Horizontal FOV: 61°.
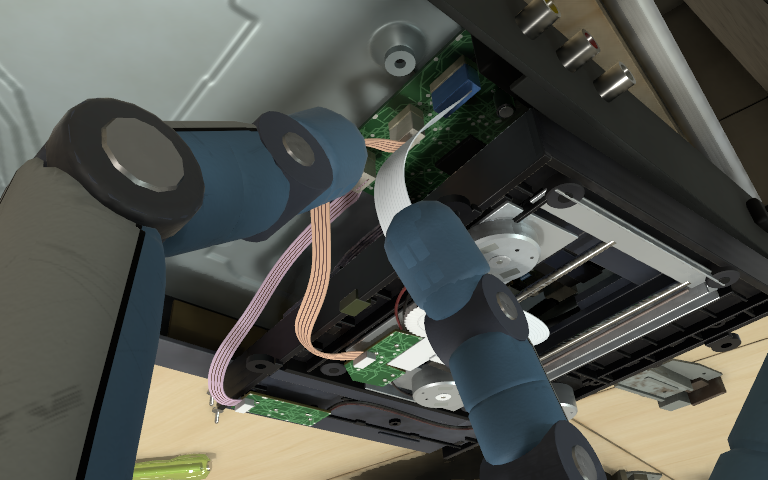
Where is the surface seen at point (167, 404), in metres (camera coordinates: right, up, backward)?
(-0.137, -0.104, -0.408)

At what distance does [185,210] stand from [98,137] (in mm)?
12

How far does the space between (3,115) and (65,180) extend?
0.173 meters

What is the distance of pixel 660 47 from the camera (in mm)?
209

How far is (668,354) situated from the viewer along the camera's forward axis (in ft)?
0.847

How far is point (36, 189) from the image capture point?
66 mm

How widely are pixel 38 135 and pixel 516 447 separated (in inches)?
7.49

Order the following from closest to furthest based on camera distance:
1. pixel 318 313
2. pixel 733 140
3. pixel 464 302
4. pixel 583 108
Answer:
pixel 464 302 → pixel 583 108 → pixel 318 313 → pixel 733 140

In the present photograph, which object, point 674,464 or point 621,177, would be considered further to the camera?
point 674,464

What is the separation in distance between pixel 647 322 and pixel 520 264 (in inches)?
2.68

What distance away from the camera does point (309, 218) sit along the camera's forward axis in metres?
0.262

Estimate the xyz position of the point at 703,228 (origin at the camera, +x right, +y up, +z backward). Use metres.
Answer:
(0.104, 0.004, -0.210)

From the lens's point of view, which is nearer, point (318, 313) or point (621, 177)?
point (621, 177)

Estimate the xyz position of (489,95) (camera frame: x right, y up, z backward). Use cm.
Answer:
(3.4, 4.6, -20.7)

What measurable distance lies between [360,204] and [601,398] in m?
0.266

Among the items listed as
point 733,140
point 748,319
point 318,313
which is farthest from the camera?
point 733,140

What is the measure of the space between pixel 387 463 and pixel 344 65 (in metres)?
0.393

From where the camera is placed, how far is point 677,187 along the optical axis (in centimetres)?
20.3

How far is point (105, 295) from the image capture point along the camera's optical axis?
0.197 ft

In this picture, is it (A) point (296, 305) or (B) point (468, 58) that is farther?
(A) point (296, 305)

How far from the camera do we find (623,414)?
0.460 metres

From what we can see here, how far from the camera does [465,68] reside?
190 mm

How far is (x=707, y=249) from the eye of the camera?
201mm
